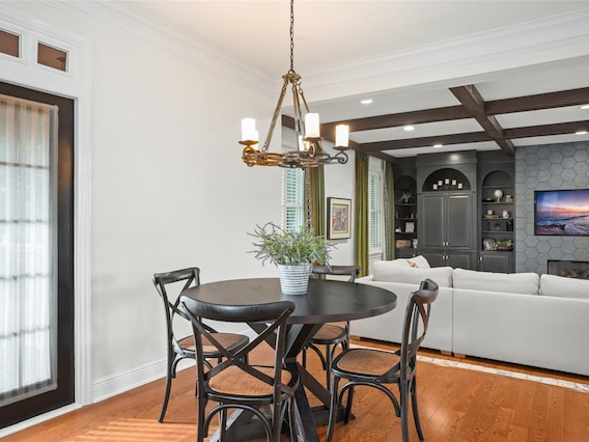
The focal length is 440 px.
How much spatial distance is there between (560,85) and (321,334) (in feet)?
12.2

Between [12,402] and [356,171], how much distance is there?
248 inches

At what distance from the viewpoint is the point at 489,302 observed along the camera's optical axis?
4.11 meters

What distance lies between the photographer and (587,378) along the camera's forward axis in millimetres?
3780

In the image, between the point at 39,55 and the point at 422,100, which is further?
the point at 422,100

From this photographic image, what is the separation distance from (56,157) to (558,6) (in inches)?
144

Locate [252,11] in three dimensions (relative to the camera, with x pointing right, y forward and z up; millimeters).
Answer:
(-313, 3293, 1551)

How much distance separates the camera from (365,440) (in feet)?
8.62

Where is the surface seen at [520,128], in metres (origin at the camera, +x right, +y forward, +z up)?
(3.33, 6.64, 1.37)

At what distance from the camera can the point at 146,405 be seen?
3071mm

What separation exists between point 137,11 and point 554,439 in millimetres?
3988

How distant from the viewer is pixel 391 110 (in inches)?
222

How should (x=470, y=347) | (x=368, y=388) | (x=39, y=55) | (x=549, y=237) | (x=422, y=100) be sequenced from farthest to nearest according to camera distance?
(x=549, y=237) → (x=422, y=100) → (x=470, y=347) → (x=368, y=388) → (x=39, y=55)

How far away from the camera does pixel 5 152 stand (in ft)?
8.58

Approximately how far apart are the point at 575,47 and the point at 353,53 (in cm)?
175

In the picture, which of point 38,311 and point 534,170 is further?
point 534,170

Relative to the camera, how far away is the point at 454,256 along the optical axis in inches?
342

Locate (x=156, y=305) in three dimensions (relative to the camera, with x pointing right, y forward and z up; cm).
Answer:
(-113, 359, -69)

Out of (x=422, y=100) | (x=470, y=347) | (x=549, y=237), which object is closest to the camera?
(x=470, y=347)

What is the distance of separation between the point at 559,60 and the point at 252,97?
2773 mm

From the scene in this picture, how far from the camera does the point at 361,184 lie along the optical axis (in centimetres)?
800

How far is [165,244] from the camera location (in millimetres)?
3671

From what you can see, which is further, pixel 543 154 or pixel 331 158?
pixel 543 154
